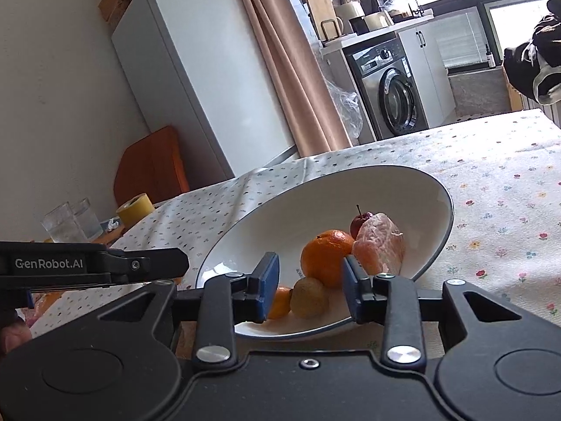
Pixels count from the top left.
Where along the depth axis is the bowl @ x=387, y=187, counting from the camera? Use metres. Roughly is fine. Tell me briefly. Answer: 0.29 m from the camera.
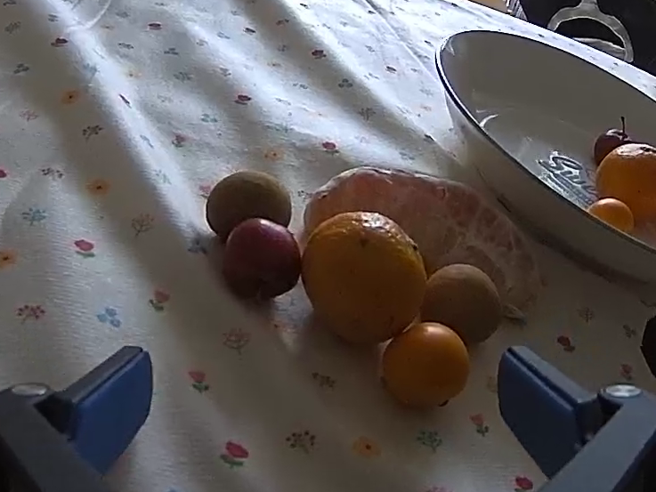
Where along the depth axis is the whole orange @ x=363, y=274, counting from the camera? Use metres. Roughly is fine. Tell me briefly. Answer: 0.19 m from the camera.
